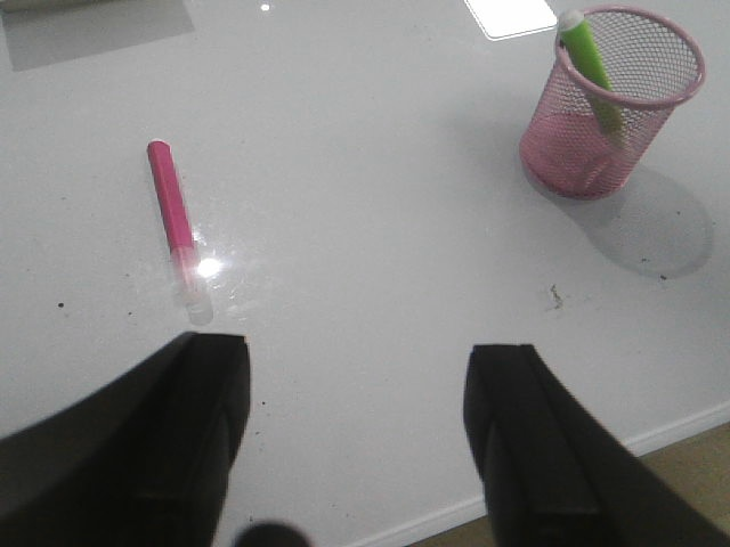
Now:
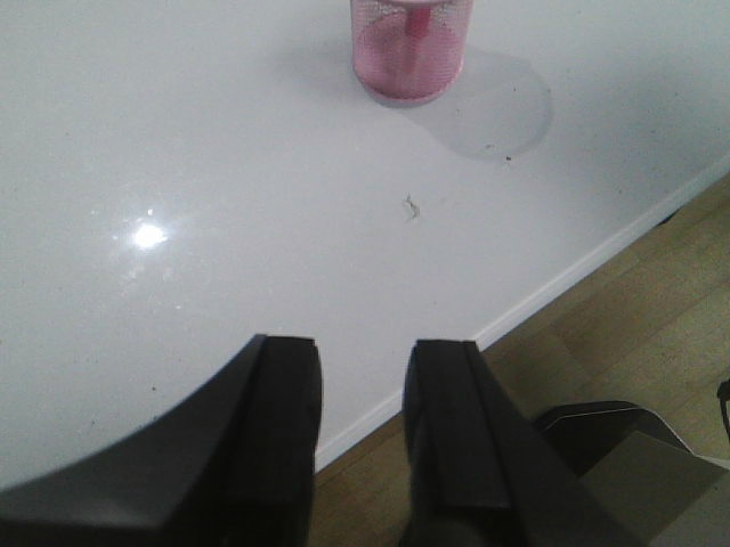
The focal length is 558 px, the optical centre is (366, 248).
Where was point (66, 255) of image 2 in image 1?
[213, 251]
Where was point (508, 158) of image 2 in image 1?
[662, 277]
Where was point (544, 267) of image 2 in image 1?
[686, 398]
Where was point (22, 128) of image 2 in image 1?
[202, 127]
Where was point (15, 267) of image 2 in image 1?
[163, 248]
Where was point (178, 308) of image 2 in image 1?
[304, 330]
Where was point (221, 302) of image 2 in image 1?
[347, 337]
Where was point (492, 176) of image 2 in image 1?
[643, 290]
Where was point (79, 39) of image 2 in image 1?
[272, 64]
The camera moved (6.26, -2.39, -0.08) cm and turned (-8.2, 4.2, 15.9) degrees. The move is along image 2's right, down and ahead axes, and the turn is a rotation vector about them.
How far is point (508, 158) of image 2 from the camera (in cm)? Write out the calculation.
Match in image 1: (662, 277)
Lens distortion: small
Corrected for the turn = (662, 277) rotated by (8.2, -4.2, -15.9) degrees = (601, 123)
Parallax in x = 601 - 508 = 93 px
Pixels from centre = 601 - 366 = 235 px
Depth = (focal length * move right - pixels from centre * move ahead) / parallax = (558 * 6.26 - 235 * (-0.08)) / 93 = (3493.08 - (-18.8)) / 93 = 3511.88 / 93 = 37.8 cm
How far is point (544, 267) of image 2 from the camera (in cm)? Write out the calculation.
Match in image 1: (686, 398)
Lens distortion: small
Corrected for the turn = (686, 398) rotated by (8.2, -4.2, -15.9) degrees = (646, 230)
Parallax in x = 646 - 544 = 102 px
Pixels from centre = 646 - 366 = 280 px
Depth = (focal length * move right - pixels from centre * move ahead) / parallax = (558 * 6.26 - 280 * (-0.08)) / 102 = (3493.08 - (-22.4)) / 102 = 3515.48 / 102 = 34.5 cm
